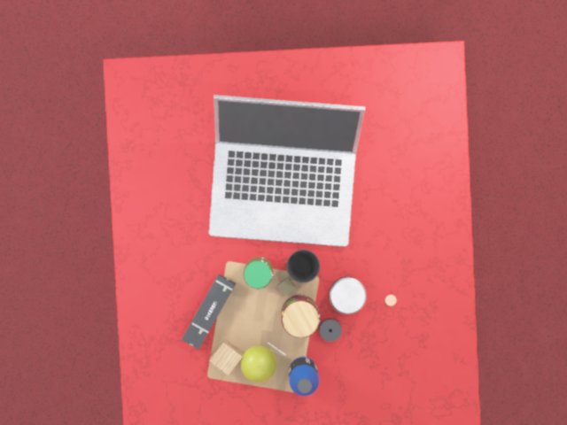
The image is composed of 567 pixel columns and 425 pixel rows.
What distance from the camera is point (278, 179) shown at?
2527mm

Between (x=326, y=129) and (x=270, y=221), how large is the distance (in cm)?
26.0

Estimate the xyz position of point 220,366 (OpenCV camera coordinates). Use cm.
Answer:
(-14.4, 35.1, 250.0)

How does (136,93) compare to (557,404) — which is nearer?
(136,93)

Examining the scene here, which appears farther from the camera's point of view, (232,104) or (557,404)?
(557,404)

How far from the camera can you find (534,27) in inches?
126.20

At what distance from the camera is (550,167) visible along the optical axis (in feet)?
10.565

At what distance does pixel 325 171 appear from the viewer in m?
2.528

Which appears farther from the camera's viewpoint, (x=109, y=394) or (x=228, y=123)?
(x=109, y=394)

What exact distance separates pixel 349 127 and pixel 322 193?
188mm

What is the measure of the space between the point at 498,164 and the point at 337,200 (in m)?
0.863

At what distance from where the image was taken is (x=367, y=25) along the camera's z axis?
3205 mm

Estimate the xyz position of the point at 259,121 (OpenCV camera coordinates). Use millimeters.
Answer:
(-54, -201, 2422)

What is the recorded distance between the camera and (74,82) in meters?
3.210

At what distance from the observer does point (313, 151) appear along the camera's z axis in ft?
8.288

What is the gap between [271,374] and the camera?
249.6cm

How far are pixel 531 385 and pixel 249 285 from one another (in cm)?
119.1
